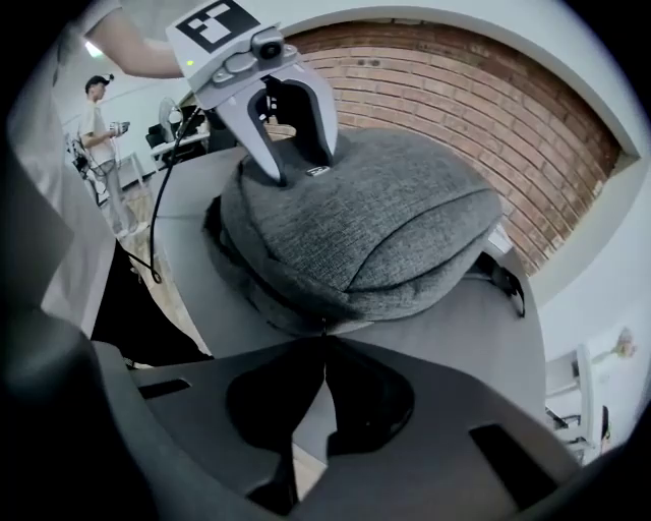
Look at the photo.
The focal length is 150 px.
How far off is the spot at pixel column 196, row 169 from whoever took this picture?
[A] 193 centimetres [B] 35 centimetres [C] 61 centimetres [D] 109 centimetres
[B] 35 centimetres
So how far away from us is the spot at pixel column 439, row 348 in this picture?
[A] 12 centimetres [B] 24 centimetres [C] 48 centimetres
[A] 12 centimetres
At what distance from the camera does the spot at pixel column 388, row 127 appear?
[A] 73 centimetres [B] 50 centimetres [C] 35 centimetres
[B] 50 centimetres
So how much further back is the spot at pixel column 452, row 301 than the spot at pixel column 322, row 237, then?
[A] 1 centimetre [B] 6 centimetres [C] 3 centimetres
[B] 6 centimetres
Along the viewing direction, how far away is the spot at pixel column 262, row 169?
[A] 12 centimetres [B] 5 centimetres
[A] 12 centimetres
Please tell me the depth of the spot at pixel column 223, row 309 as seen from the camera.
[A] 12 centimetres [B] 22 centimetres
[A] 12 centimetres
